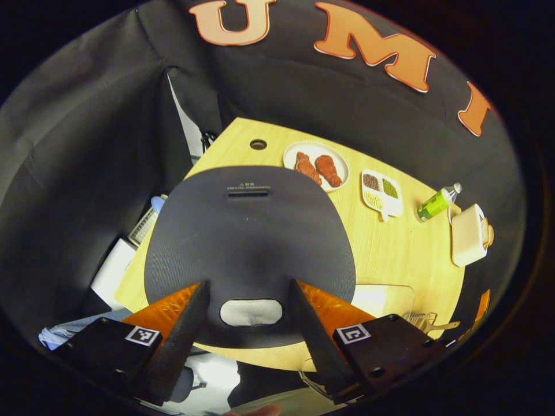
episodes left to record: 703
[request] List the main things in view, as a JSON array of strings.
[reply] ["gripper fingers", "wooden table", "dark rounded panel", "plate with reddish-brown pieces", "white divided dish", "green bottle", "white container", "orange letters", "dark fabric"]
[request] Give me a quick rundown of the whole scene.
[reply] A gripper is over a light wooden table with a large dark rounded panel in front of it. On the table there's a plate of reddish-brown meat-like pieces, a white divided dish, a green bottle and a white container. Dark fabric surrounds the area, with big orange letters on it.
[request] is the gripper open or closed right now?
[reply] The gripper is open.
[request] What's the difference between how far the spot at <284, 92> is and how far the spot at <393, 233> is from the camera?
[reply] 7.8 cm
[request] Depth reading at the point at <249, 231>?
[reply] 18.2 cm
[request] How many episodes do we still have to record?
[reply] There are 703 episodes left to record.
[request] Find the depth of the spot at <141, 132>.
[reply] 61.8 cm
